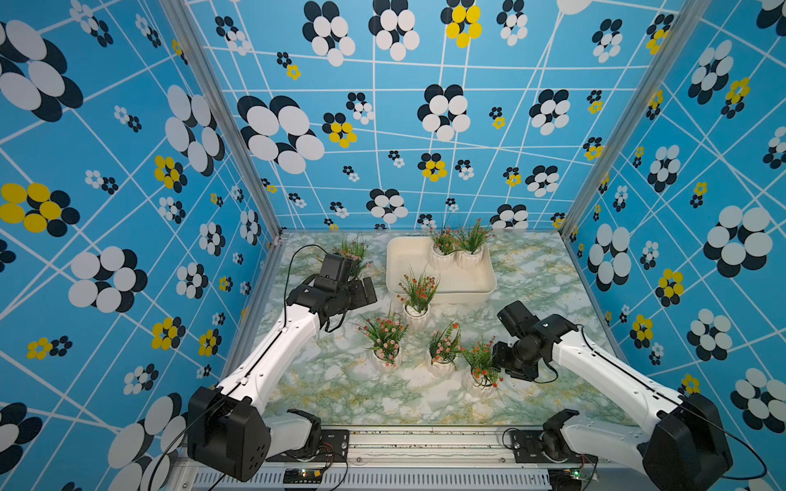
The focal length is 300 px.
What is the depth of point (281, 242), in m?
1.224
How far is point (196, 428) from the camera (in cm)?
40.6
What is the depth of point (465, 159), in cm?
103.2
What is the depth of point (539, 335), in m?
0.580
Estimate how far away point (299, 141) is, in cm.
97.3
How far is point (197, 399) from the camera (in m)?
0.406
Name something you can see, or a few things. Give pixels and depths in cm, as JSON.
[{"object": "orange flower pot", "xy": [479, 233], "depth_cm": 103.1}]
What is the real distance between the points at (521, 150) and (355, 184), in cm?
58.0
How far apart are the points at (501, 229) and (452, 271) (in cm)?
32.7
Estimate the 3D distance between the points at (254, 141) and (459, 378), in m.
0.967
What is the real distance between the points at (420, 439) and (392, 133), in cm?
88.8
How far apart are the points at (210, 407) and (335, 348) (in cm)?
49.8
